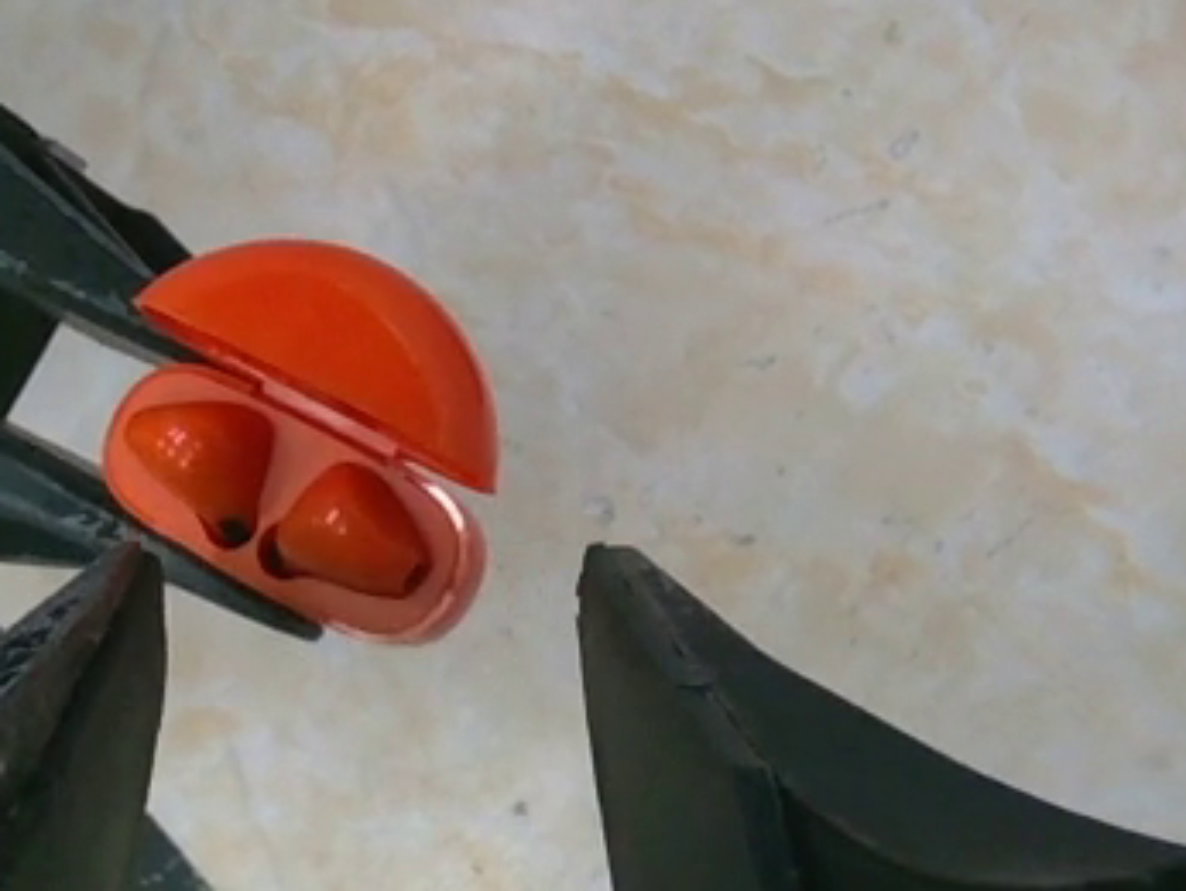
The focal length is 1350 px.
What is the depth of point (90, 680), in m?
0.119
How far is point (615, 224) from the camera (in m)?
0.428
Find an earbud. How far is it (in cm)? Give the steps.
Position in the image: (351, 532)
Edge pixels: (299, 500), (399, 599)
Apparent size = sqrt((399 - 299)^2 + (599 - 500)^2) = 141 px
True size: about 1.6 cm
Distance = focal length * true size / apparent size = 1350 * 1.6 / 141 = 15.3 cm
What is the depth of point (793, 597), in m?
0.385
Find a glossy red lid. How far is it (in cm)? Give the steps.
Position in the image: (313, 316)
Edge pixels: (193, 259), (490, 408)
Apparent size = sqrt((490 - 193)^2 + (408 - 259)^2) = 332 px
True size: about 3.7 cm
Distance = focal length * true size / apparent size = 1350 * 3.7 / 332 = 15.0 cm
